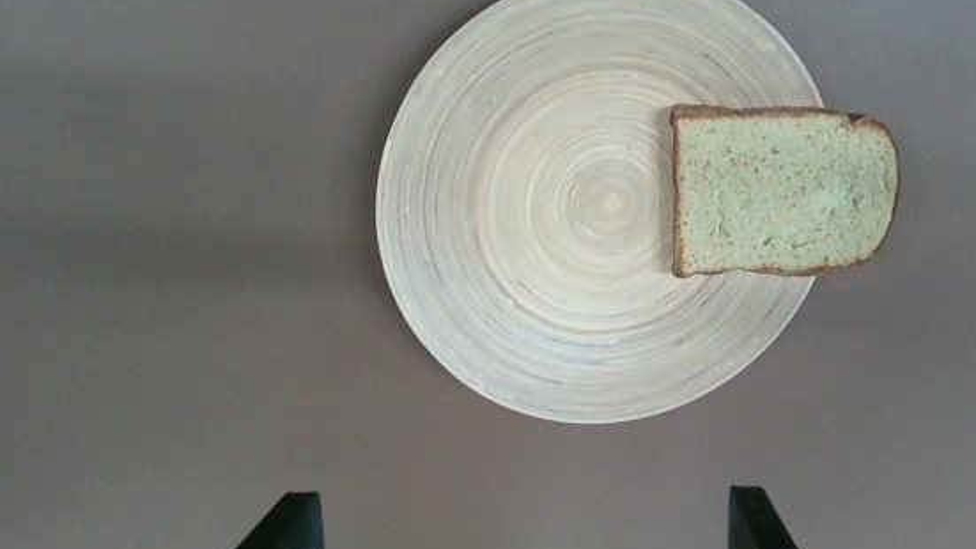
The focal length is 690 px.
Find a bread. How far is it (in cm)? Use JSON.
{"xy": [785, 192], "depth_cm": 44.5}
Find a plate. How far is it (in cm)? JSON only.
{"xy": [525, 204], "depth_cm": 46.2}
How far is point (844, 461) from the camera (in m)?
0.587
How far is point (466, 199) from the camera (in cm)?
44.6
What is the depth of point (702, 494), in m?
0.575
